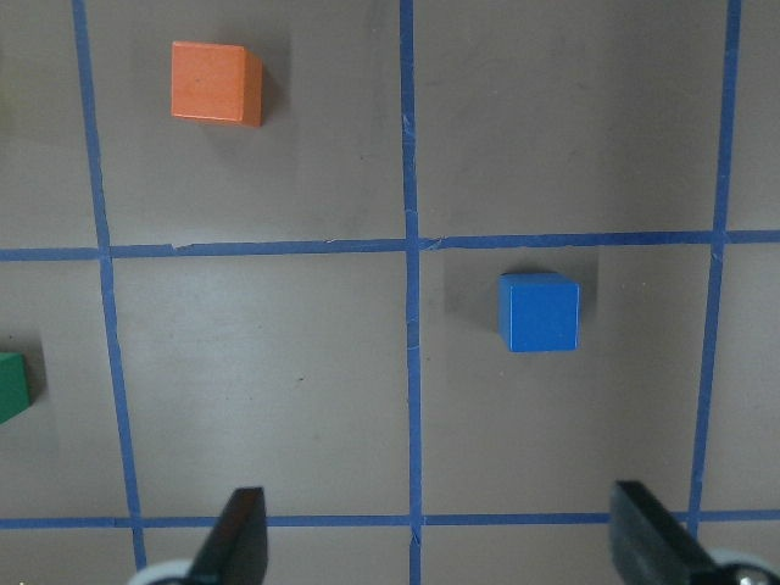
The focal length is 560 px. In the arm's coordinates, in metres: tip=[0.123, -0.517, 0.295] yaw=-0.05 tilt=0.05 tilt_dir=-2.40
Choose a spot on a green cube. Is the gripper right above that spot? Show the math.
Green cube: at (15, 396)
Where the gripper would land: (421, 317)
Gap right in the image: about -0.331 m
Gap up in the image: about -0.058 m
Image right, in the arm's axes = (cos(yaw), sin(yaw)) = (cos(-0.05), sin(-0.05)) = (0.999, -0.050)
Image up, in the arm's axes = (-sin(yaw), cos(yaw)) = (0.050, 0.999)
Move = gap right * image right + gap up * image up = -0.331 * (0.999, -0.050) + (-0.058) * (0.050, 0.999) = (-0.334, -0.041) m
Target = tip + move = (0.123, -0.517) + (-0.334, -0.041) = (-0.211, -0.558) m
Length of the move = sqrt((-0.334)^2 + (-0.041)^2) = 0.337 m
Lined up (within 0.02 m)? 0.337 >= 0.02, so no
